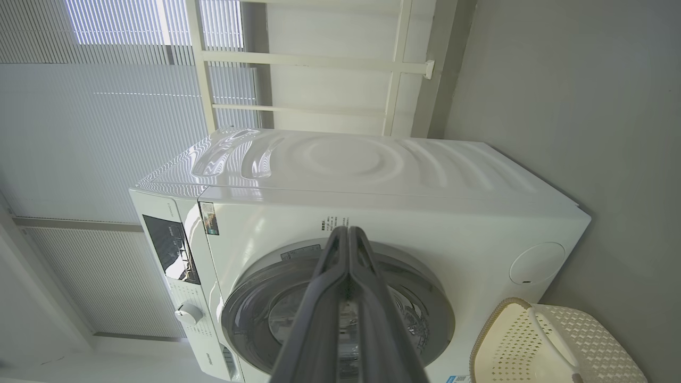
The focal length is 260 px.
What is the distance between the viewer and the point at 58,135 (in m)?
1.256

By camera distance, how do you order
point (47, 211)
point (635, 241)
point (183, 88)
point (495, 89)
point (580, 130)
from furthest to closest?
point (47, 211)
point (183, 88)
point (495, 89)
point (580, 130)
point (635, 241)

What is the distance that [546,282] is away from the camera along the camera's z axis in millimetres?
471

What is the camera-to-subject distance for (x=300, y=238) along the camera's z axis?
0.430m

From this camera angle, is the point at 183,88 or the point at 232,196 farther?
the point at 183,88

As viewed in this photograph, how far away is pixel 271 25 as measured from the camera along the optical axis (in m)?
1.009

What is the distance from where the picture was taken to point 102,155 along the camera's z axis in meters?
1.294

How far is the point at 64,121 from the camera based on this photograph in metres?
1.224

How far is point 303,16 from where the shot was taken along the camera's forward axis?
0.991 m

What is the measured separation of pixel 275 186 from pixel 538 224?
0.427m

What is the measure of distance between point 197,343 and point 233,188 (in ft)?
1.371

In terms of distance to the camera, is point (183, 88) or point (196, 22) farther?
point (183, 88)

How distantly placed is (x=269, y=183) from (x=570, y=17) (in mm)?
622

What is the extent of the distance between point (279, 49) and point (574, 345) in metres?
1.185

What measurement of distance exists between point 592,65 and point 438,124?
0.512 metres

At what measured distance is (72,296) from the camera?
5.827ft

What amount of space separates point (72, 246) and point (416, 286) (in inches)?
83.74

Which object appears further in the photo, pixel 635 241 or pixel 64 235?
pixel 64 235

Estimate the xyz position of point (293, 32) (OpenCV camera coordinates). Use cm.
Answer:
(-18.1, -61.4, 101.4)

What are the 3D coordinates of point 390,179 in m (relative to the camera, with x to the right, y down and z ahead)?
(0.091, -0.018, 0.475)

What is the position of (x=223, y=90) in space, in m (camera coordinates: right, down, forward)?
(-0.484, -0.412, 1.080)

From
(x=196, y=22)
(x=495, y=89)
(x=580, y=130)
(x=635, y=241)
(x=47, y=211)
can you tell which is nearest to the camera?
(x=635, y=241)

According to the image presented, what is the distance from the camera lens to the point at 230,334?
47.5 centimetres
